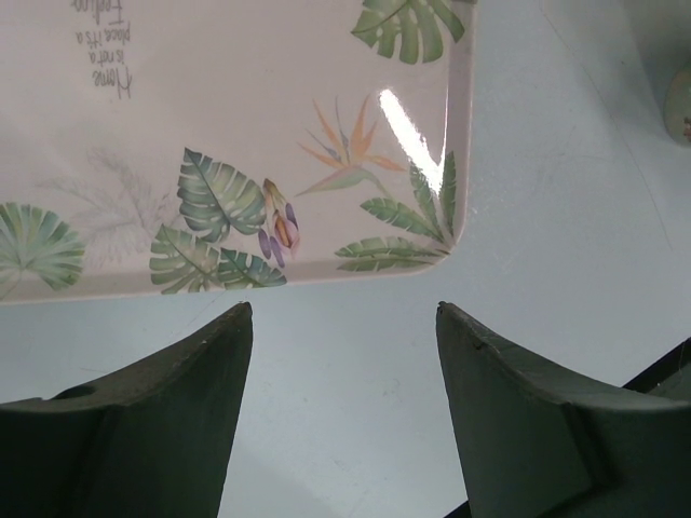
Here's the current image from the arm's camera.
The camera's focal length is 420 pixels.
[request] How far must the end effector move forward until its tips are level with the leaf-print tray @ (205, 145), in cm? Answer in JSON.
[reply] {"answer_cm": 15.7}
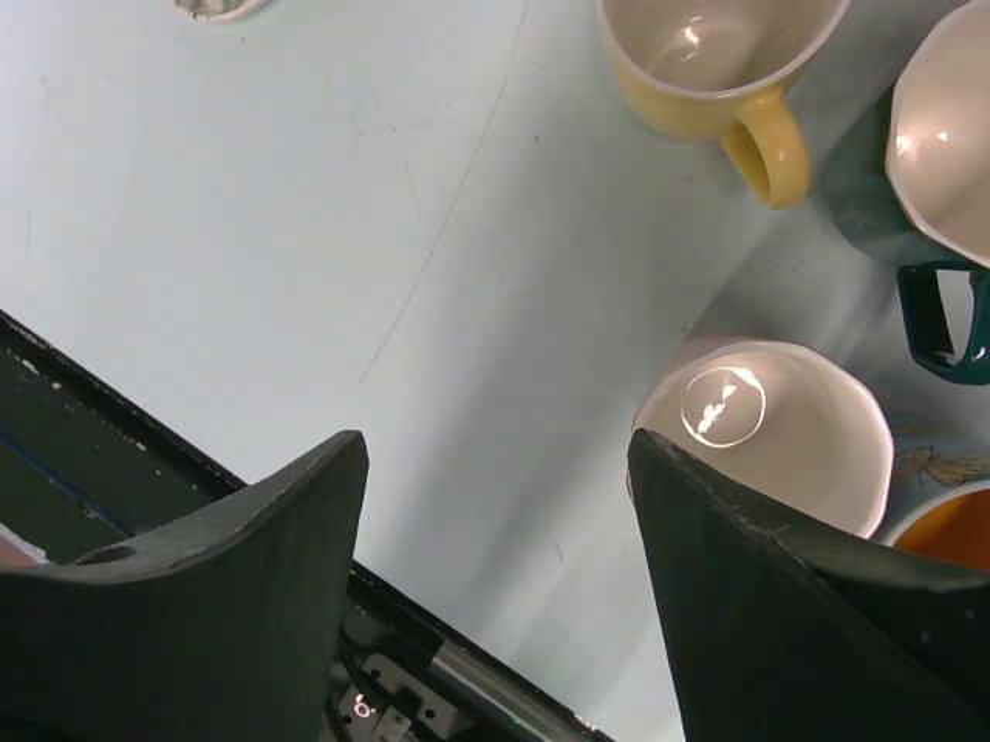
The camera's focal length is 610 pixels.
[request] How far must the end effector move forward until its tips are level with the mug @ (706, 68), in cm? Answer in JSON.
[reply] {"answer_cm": 20.8}
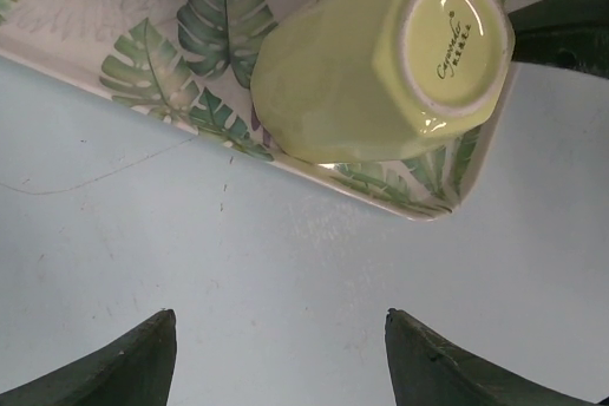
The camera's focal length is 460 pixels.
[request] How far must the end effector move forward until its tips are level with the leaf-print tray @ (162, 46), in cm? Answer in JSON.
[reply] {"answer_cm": 15.2}
